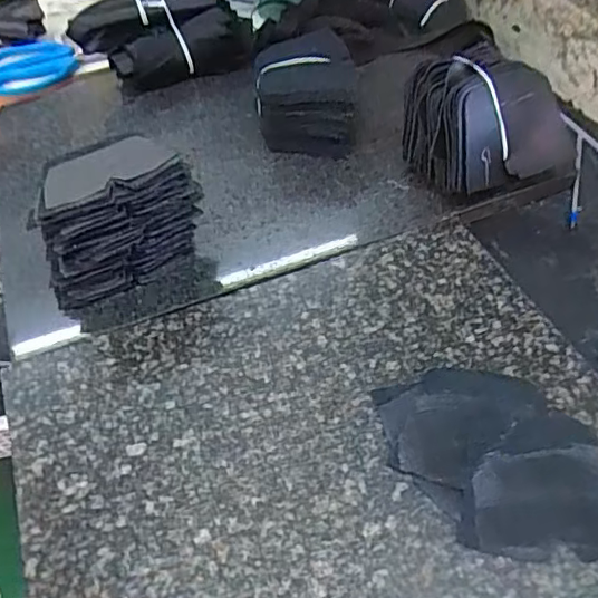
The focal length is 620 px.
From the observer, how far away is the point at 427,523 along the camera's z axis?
0.332m

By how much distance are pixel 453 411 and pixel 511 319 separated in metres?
0.091

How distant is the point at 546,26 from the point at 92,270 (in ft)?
1.667

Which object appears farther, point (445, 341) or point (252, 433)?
point (445, 341)

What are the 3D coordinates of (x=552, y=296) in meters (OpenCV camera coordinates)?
(0.186, -0.002, 0.457)

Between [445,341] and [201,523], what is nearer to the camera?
[201,523]

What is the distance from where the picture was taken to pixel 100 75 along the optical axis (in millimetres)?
683

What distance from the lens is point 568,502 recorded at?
0.332 meters

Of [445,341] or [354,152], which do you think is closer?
[445,341]

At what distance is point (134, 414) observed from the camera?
0.385m

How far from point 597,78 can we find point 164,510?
1.766 ft

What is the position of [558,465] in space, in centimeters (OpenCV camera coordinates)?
(14.3, 9.2, 34.5)

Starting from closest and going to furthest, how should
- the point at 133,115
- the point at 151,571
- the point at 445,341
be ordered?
the point at 151,571, the point at 445,341, the point at 133,115

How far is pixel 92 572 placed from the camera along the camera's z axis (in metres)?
0.324

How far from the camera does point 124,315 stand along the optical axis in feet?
1.455

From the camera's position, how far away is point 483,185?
499 mm

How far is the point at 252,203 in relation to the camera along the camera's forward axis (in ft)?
1.699

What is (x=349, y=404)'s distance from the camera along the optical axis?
38.3 centimetres

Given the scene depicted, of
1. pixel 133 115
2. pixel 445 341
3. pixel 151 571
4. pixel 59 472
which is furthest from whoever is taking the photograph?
pixel 133 115

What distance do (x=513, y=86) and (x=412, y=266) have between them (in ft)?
0.536

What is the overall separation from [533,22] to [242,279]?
1.420 feet

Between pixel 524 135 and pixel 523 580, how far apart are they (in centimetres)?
33.2

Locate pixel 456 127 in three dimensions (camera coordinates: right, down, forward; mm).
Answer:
(122, -132, 483)
